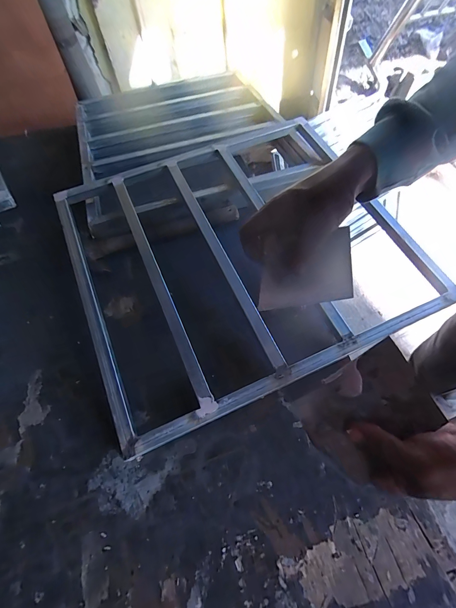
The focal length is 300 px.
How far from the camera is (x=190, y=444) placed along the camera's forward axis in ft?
1.312

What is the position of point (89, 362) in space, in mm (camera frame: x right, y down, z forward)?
(-219, 92, 474)

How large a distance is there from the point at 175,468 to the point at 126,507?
0.069 meters

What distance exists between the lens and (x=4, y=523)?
1.179 ft

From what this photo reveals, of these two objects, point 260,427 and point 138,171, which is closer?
point 260,427

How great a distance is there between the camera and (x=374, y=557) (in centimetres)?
32.8

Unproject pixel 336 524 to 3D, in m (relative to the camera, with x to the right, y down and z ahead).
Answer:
(0.124, 0.252, 0.346)

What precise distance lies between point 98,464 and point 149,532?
0.104 m

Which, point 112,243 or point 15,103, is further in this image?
point 15,103

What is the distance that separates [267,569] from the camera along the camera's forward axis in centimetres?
32.5

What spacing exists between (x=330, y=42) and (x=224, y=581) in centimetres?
155.2

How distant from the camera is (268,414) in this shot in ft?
1.378

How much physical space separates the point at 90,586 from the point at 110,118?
942mm

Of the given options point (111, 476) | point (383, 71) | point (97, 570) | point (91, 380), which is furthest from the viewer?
point (383, 71)

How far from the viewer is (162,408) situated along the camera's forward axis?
436 millimetres

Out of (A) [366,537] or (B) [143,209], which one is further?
(B) [143,209]

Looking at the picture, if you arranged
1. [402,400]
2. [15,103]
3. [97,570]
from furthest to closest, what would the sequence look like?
[15,103], [97,570], [402,400]

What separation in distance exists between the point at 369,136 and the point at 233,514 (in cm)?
44.5

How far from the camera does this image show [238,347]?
49.5cm

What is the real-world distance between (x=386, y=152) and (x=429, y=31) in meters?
2.263

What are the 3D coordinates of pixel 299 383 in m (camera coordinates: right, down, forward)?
(0.102, 0.114, 0.432)

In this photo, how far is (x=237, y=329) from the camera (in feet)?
1.663

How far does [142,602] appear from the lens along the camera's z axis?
317mm
